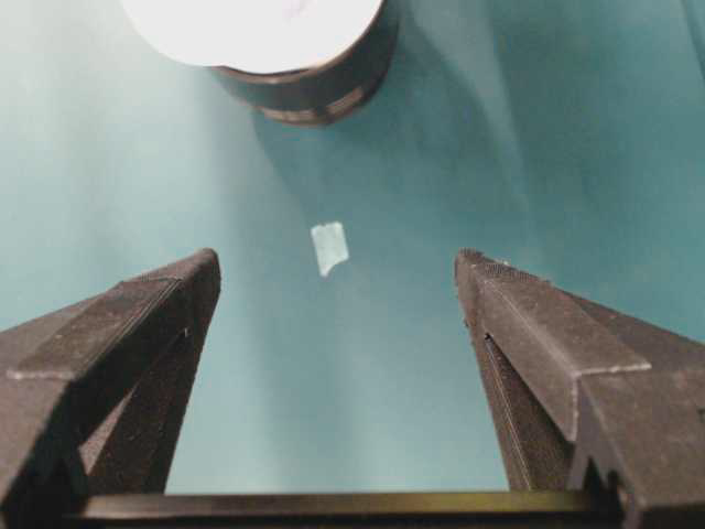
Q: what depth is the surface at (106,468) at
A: approximately 11cm
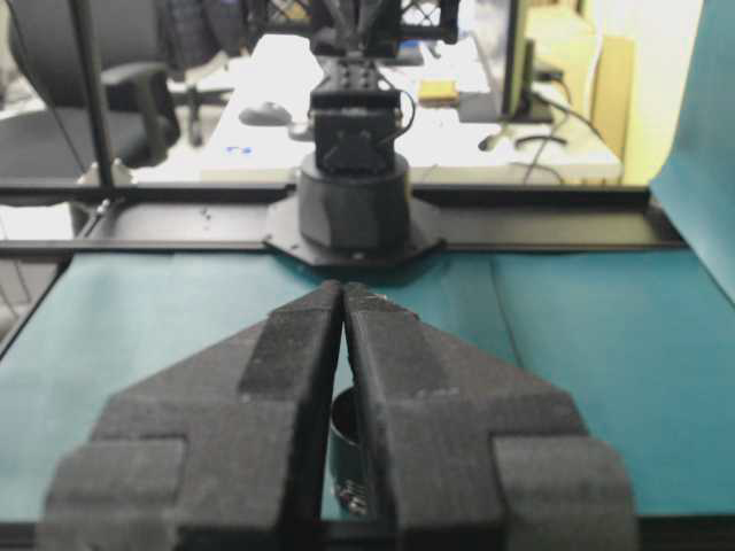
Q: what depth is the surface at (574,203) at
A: approximately 79cm
